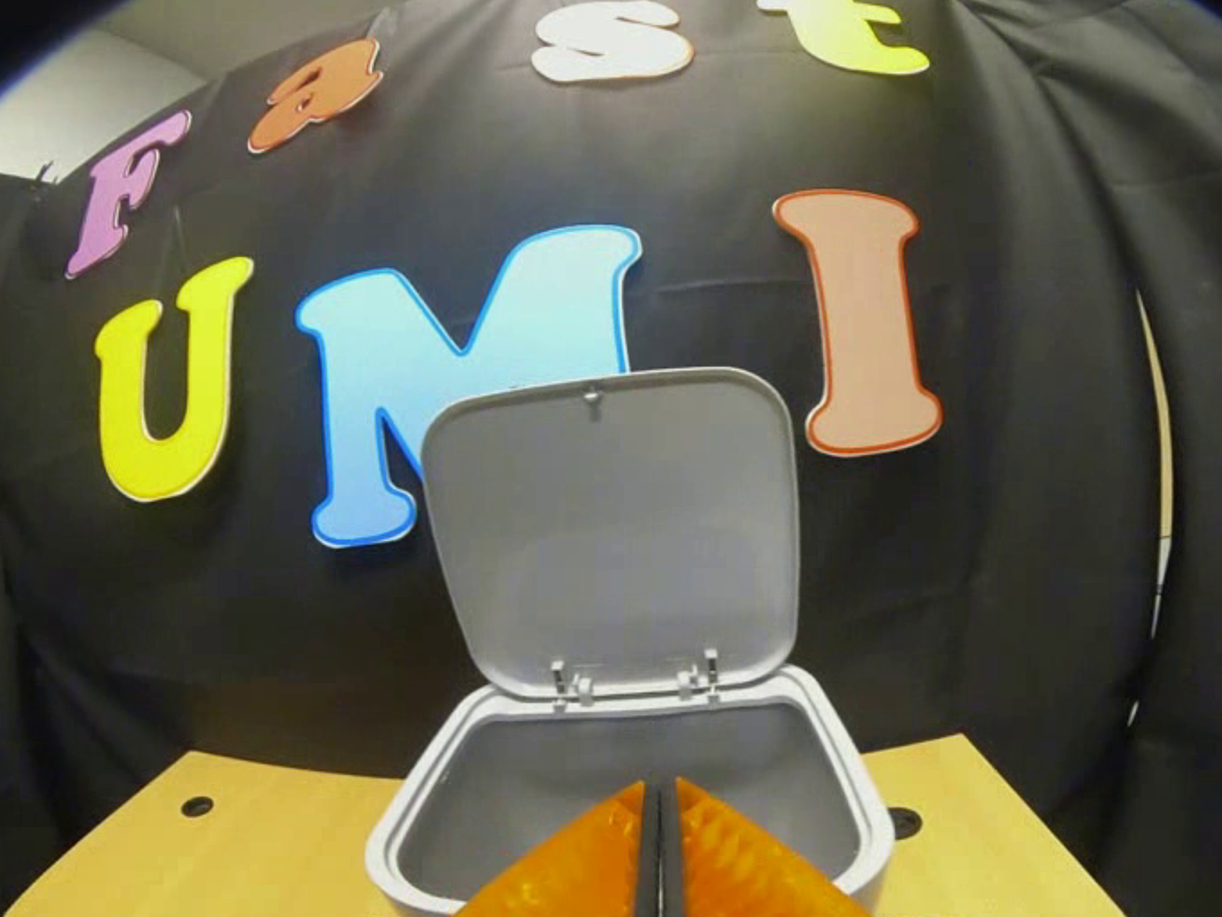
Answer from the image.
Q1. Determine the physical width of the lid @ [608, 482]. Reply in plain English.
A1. 7.4 inches or so.

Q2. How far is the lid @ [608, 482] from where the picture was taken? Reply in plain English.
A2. Depth: 10.9 inches.

